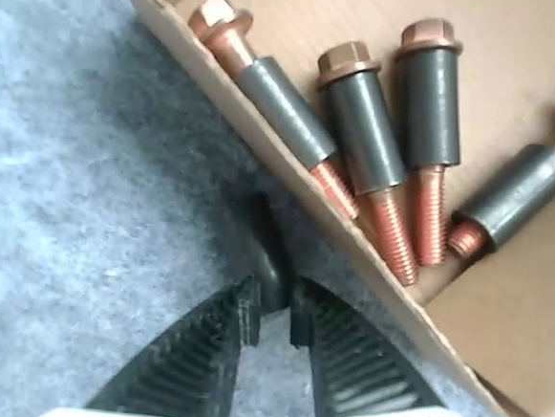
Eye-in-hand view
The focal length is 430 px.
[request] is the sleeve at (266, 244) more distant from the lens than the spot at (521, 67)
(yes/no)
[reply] no
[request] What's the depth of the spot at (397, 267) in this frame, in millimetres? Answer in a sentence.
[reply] Along the camera's viewing axis, the spot at (397, 267) is 131 mm out.
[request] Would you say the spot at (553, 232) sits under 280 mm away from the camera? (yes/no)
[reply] yes
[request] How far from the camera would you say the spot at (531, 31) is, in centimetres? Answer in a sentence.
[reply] Along the camera's viewing axis, the spot at (531, 31) is 14.6 cm out.
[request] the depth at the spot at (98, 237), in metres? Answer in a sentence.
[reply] The spot at (98, 237) is at a depth of 0.134 m.
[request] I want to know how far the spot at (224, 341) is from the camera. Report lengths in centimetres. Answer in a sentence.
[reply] In this image, the depth of the spot at (224, 341) is roughly 9.9 cm.
